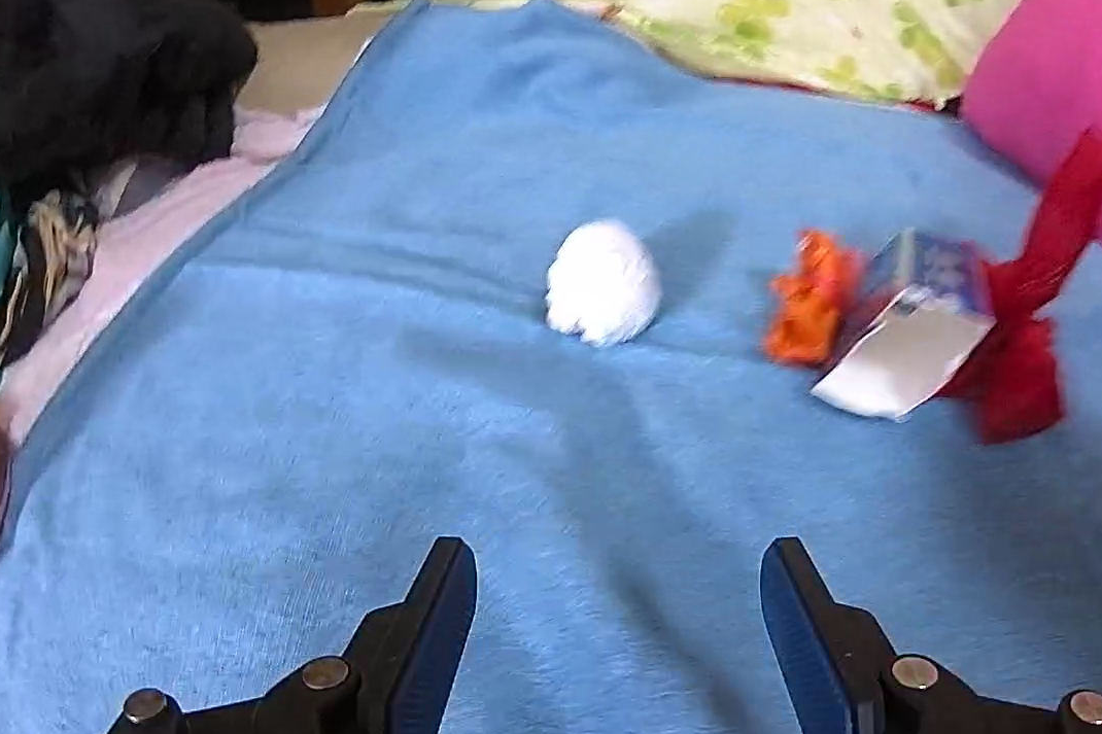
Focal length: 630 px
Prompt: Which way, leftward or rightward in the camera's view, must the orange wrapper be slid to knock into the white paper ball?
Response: leftward

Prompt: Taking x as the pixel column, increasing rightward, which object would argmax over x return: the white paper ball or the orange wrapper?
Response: the orange wrapper

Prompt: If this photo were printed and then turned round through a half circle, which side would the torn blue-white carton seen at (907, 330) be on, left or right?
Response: left

